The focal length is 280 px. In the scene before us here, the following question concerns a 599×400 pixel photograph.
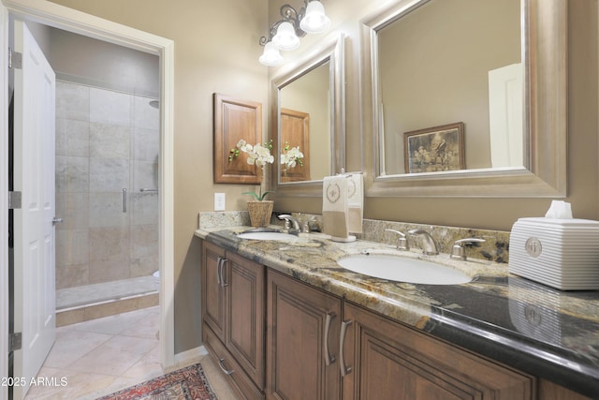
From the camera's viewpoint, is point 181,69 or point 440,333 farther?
point 181,69

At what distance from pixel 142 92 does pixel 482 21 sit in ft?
10.00

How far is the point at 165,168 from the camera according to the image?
66.6 inches

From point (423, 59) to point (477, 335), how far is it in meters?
1.08

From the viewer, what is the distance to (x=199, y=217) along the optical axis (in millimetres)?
1826

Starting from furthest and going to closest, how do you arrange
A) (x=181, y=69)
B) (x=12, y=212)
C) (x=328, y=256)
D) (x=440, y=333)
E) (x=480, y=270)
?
1. (x=181, y=69)
2. (x=12, y=212)
3. (x=328, y=256)
4. (x=480, y=270)
5. (x=440, y=333)

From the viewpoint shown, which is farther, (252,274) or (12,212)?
(12,212)

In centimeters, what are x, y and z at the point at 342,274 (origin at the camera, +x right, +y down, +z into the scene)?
(12, 20, 75)

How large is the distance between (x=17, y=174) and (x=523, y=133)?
2.20m

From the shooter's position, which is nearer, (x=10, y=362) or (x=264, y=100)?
(x=10, y=362)

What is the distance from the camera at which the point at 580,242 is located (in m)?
0.59

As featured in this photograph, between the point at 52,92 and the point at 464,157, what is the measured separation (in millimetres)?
2532

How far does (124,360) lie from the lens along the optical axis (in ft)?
5.76

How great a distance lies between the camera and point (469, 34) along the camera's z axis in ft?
3.23

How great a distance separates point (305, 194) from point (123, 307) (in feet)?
6.54

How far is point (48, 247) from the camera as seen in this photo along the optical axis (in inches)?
70.0

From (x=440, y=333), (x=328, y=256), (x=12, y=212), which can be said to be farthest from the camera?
(x=12, y=212)

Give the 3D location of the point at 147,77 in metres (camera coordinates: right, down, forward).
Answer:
(-1.60, -1.29, 2.91)

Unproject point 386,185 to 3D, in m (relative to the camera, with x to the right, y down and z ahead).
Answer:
(0.40, -0.06, 1.27)

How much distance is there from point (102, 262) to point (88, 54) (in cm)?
197

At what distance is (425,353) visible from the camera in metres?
0.53

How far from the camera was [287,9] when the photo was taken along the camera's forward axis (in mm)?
1772

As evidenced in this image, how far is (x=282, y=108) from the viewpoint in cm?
198
